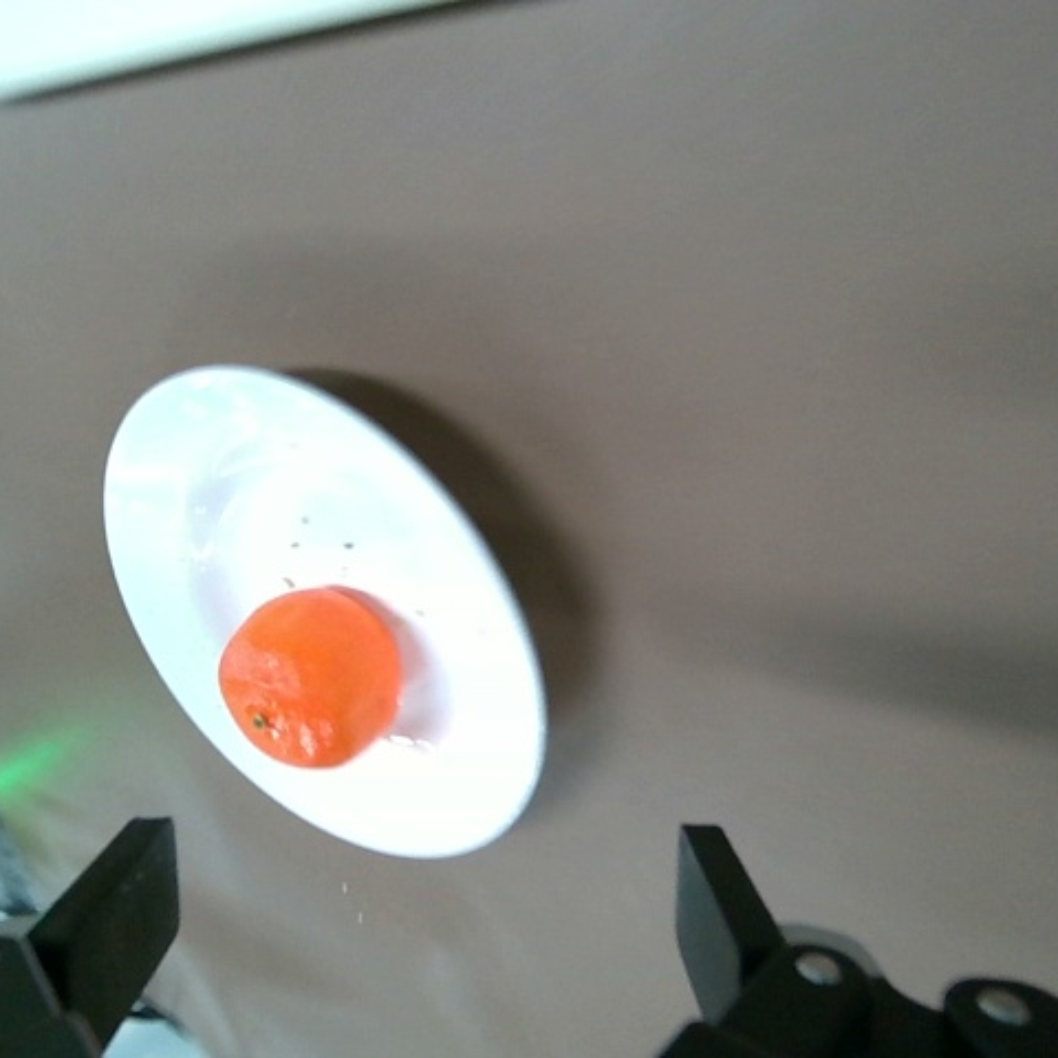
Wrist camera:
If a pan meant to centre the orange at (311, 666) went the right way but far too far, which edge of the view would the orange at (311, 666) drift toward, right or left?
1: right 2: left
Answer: 1
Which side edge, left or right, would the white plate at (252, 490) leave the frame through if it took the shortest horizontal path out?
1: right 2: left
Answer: 2
